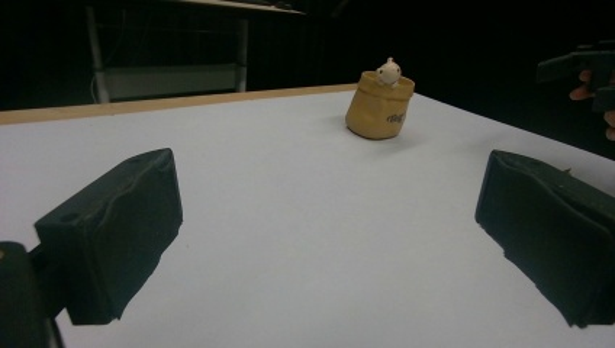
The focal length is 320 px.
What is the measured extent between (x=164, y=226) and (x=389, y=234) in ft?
0.70

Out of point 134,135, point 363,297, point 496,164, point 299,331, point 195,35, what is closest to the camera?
point 496,164

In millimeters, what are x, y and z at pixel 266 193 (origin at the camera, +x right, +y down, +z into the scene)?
(-38, 18, 288)

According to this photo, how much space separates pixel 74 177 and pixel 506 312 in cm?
34.6

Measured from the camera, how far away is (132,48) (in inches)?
68.07

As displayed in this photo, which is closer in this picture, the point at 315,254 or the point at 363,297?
the point at 363,297

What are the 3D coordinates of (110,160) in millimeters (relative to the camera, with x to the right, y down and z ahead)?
(-187, -13, 298)

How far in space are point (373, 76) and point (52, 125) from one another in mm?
386

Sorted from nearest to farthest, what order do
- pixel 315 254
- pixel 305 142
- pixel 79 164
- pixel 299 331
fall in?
pixel 299 331 < pixel 315 254 < pixel 79 164 < pixel 305 142

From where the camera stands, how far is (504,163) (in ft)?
0.27

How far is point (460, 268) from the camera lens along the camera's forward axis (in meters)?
0.24

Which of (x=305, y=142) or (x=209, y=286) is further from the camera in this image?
(x=305, y=142)

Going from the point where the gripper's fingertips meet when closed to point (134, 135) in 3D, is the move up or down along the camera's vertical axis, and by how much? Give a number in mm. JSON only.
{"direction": "up", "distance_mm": 39}

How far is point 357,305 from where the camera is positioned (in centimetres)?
19.4

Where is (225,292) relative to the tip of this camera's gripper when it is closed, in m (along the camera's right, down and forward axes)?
(-0.054, 0.076, 0.081)

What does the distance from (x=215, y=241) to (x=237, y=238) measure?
15 millimetres

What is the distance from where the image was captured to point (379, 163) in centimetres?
38.0

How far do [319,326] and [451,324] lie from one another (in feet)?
0.27

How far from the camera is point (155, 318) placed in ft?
0.55

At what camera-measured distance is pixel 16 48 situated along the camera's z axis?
4.907 feet

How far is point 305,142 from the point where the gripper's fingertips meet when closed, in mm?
295

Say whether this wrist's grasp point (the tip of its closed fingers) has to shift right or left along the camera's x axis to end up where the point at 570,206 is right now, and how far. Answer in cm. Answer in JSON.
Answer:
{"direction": "right", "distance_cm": 5.0}

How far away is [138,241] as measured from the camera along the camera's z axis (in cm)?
7.0

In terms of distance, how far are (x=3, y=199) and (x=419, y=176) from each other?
1.244ft

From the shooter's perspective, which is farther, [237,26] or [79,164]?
[237,26]

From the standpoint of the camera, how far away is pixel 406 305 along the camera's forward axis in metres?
0.20

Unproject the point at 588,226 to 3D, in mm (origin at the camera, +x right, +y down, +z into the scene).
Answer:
(55, 10, 62)
